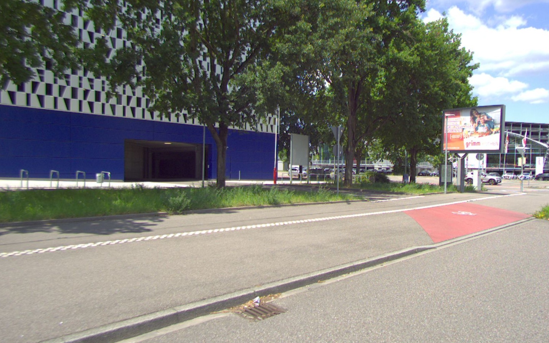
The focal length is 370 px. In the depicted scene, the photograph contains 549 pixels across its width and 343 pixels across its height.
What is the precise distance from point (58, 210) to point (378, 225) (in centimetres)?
769

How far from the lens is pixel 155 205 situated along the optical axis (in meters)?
10.4

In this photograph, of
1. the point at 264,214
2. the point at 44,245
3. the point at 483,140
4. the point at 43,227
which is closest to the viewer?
the point at 44,245

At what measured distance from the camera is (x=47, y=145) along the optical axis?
24.3 m

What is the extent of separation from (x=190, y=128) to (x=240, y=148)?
5.59 metres

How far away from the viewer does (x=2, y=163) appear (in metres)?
22.8

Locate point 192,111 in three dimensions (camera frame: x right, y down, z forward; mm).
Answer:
(-3645, -2588, 16775)

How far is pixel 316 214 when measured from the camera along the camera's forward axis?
36.8 feet

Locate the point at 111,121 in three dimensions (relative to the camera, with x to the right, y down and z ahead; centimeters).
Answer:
(-1154, -338, 2700)

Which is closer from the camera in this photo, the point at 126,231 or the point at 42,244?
the point at 42,244

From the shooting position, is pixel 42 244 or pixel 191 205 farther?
pixel 191 205

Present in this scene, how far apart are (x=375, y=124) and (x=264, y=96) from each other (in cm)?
1965

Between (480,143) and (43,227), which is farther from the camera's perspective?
(480,143)

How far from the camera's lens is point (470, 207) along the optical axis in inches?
570

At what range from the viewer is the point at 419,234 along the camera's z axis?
28.4 feet

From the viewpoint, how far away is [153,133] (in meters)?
29.2

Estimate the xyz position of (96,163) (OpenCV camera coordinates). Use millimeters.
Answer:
(-12266, -535, 26370)

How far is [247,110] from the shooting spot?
1920cm

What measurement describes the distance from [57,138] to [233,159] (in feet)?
46.9

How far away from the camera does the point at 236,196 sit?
12.0 m

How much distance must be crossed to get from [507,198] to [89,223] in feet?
61.5

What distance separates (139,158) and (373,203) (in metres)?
28.4

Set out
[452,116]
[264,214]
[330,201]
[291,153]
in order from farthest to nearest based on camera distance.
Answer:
[291,153]
[452,116]
[330,201]
[264,214]
